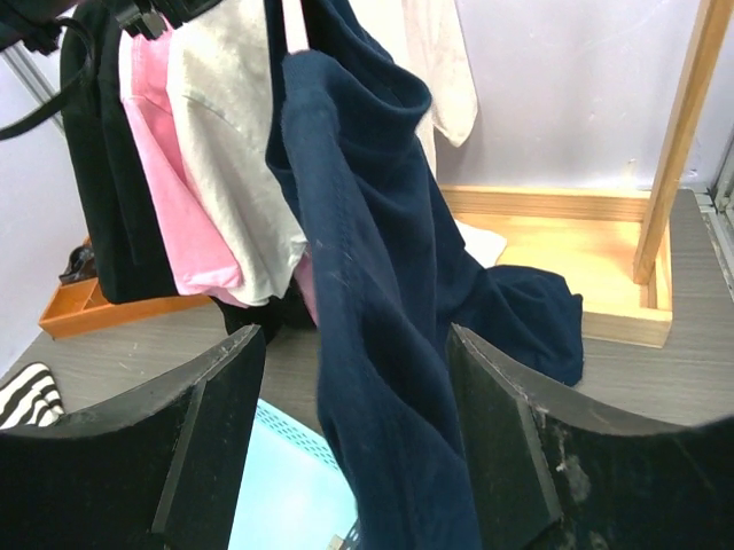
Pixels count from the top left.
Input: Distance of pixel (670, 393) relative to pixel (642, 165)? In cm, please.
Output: ~40.3 centimetres.
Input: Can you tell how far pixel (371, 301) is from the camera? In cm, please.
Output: ~13.3 centimetres.
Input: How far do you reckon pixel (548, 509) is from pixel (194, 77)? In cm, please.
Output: ~37.1 centimetres.
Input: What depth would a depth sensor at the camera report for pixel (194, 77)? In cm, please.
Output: ~34.5 centimetres.
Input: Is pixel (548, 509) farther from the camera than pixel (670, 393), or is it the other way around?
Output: Pixel (670, 393).
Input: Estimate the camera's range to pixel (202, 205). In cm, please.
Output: ~39.3 centimetres.
